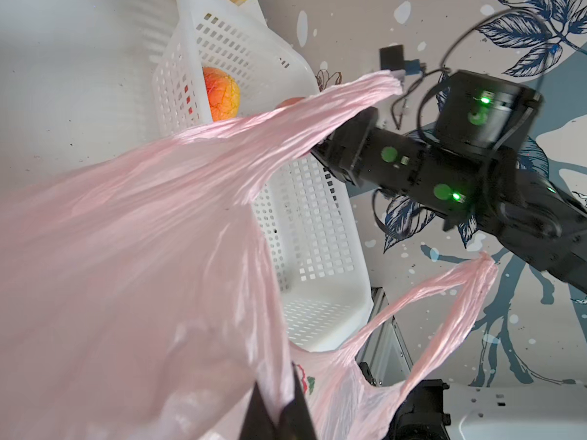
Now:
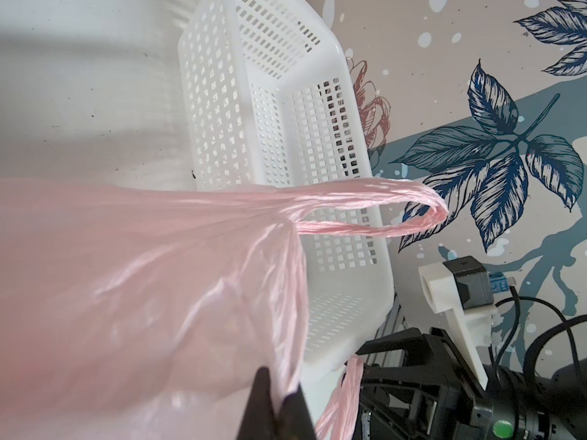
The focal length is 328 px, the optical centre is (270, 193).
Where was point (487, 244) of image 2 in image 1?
[466, 240]
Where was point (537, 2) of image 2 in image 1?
[492, 10]
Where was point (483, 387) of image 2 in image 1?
moved
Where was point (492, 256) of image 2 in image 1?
[472, 251]
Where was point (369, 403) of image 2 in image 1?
moved
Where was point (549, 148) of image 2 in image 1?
hidden
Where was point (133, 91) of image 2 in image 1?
[109, 119]
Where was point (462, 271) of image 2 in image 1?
moved
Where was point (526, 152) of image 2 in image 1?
hidden
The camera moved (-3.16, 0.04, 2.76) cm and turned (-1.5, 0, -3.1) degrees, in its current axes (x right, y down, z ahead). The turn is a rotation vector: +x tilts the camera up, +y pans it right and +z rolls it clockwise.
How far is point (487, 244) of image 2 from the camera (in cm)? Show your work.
In image 1: (466, 240)
Lens distortion: small
Without the rotation = (466, 240) rotated by (1.5, 0, 3.1) degrees = (463, 242)
Parallax in x = 463 − 487 = -24 px
Pixels from centre = 463 − 270 = 193 px
Depth = (focal length × move right − pixels from centre × move ahead) / parallax = (328 × (-3.16) − 193 × 2.76) / (-24) = (-1036.48 − 532.68) / (-24) = -1569.16 / (-24) = 65.4 cm
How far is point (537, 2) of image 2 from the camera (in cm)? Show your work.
In image 1: (492, 10)
Lens distortion: small, but non-square pixels can throw off triangulation
Depth ≈ 51.4 cm
